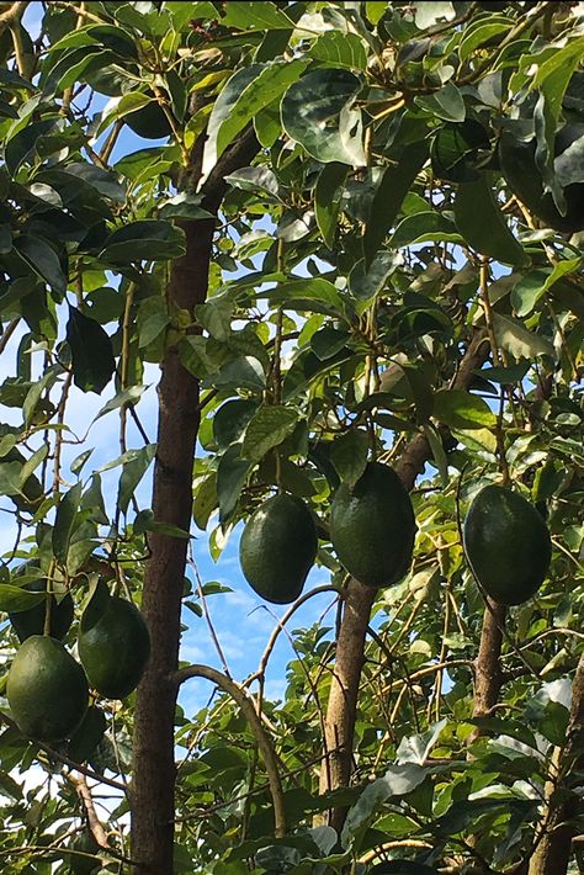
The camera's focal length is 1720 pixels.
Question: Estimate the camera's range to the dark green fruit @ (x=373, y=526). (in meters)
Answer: 1.70m

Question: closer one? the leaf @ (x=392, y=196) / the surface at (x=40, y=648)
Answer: the leaf @ (x=392, y=196)

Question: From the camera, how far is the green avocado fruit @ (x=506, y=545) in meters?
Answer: 1.70m

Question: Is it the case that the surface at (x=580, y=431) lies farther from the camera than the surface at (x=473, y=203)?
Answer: yes

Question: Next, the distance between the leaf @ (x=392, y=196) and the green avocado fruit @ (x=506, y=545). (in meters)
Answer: 0.39m

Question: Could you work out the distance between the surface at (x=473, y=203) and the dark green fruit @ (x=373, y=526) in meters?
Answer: 0.34m

